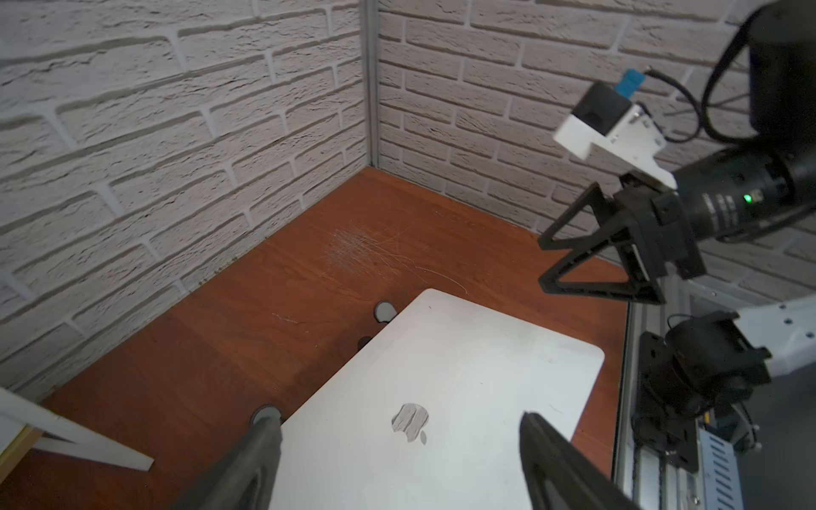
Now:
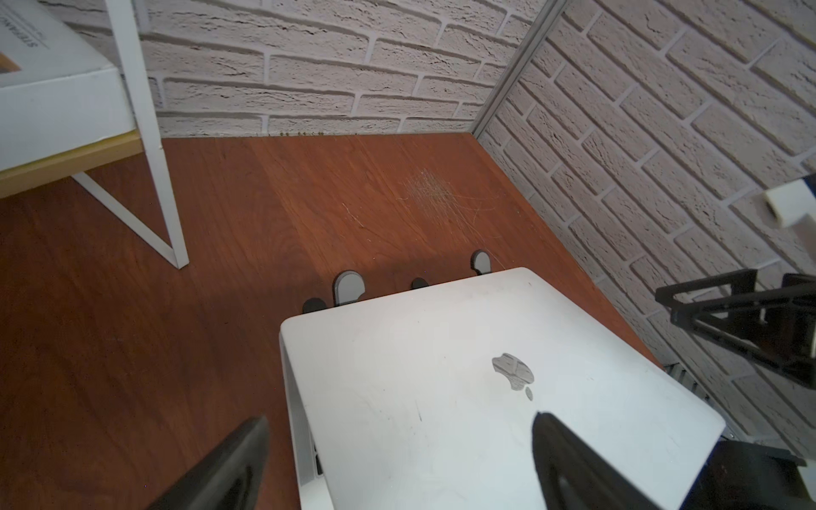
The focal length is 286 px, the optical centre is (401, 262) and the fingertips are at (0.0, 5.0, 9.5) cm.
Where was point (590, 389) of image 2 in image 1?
[482, 396]
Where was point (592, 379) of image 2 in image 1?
[485, 383]
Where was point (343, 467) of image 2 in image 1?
out of view
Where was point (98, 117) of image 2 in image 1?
out of view
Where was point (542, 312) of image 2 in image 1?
[441, 333]
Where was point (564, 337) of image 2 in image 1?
[460, 351]
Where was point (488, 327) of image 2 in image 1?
[388, 385]
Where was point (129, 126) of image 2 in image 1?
[16, 430]
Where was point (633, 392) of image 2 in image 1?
[521, 372]
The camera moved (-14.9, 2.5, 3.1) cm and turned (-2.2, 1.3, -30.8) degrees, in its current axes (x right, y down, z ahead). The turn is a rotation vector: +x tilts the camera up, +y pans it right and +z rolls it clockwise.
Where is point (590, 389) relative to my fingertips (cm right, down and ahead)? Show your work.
Same point in image 1: (482, 396)
Lens distortion: small
With the camera's turn undone = (482, 396) rotated by (2.2, -1.3, 30.8) degrees = (399, 403)
Disparity in x = 399 - 590 = -191 px
Pixels from centre = 399 - 401 = -2 px
Depth = (focal length × move right - pixels from centre × move ahead) / disparity = (286 × (-14.9) - (-2) × 3.1) / (-191) = (-4261.4 - (-6.2)) / (-191) = -4255.2 / (-191) = 22.3 cm
Right of the camera ≈ 14.8 cm
Down from the camera ≈ 9.2 cm
Offset = (right, down, depth) - fingertips = (14.8, 9.2, 22.3) - (0.0, 5.0, 9.5) = (14.8, 4.2, 12.8) cm
Between the fingers? no
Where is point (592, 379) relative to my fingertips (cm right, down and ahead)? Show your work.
Same point in image 1: (485, 383)
Lens distortion: small
With the camera's turn undone = (485, 383) rotated by (2.2, -1.3, 30.8) degrees = (408, 394)
Disparity in x = 408 - 592 = -184 px
Pixels from centre = 408 - 401 = 7 px
Depth = (focal length × move right - pixels from centre × move ahead) / disparity = (286 × (-14.9) - 7 × 3.1) / (-184) = (-4261.4 - 21.7) / (-184) = -4283.1 / (-184) = 23.3 cm
Right of the camera ≈ 15.6 cm
Down from the camera ≈ 8.9 cm
Offset = (right, down, depth) - fingertips = (15.6, 8.9, 23.3) - (0.0, 5.0, 9.5) = (15.6, 3.9, 13.8) cm
Between the fingers? no
